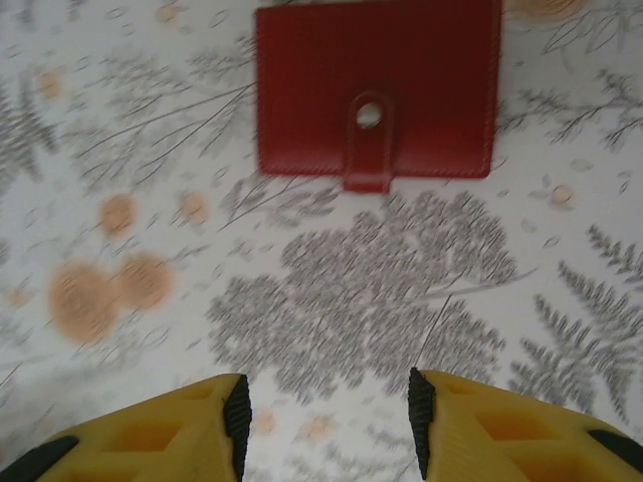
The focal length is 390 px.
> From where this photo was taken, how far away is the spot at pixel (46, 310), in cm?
22 centimetres
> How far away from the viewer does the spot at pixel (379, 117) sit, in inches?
7 inches
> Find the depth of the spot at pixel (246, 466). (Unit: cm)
21 centimetres
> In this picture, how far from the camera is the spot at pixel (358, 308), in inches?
8 inches
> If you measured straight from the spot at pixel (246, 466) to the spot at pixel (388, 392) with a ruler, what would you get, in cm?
9 centimetres
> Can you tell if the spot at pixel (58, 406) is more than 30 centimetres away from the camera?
no
